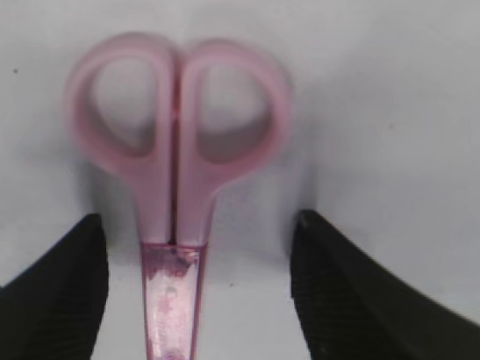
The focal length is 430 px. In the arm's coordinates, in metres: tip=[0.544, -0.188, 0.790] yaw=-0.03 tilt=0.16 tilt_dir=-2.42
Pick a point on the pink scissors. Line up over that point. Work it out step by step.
Pink scissors: pixel (177, 178)
Spot straight below the gripper: (197, 225)
Offset right in the image ≈ -0.005 m
Offset up in the image ≈ 0.016 m
Image right, in the arm's axes = (cos(yaw), sin(yaw)) = (cos(-0.03), sin(-0.03)) = (1.000, -0.030)
Image up, in the arm's axes = (-sin(yaw), cos(yaw)) = (0.030, 1.000)
Move = offset right × image right + offset up × image up = -0.005 × (1.000, -0.030) + 0.016 × (0.030, 1.000) = (-0.005, 0.016) m
Target = tip + move = (0.544, -0.188) + (-0.005, 0.016) = (0.539, -0.172) m
Distance to move = √((-0.005)² + 0.016²) = 0.017 m
Lined up before the move (within 0.02 m)? 0.017 < 0.02, so yes
